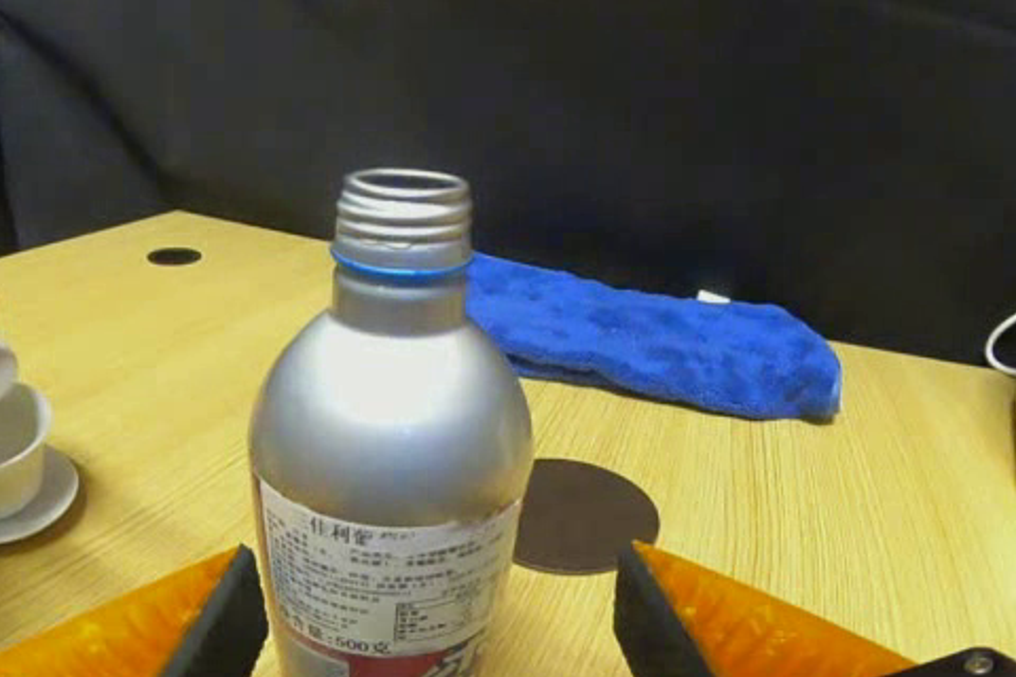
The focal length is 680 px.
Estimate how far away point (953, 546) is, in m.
0.25
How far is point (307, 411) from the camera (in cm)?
12.2
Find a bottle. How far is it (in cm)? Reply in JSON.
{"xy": [394, 411], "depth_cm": 12.0}
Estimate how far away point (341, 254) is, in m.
0.12
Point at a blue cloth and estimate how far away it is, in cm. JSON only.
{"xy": [724, 358], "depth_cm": 42.5}
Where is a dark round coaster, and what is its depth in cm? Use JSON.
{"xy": [591, 510], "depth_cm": 31.3}
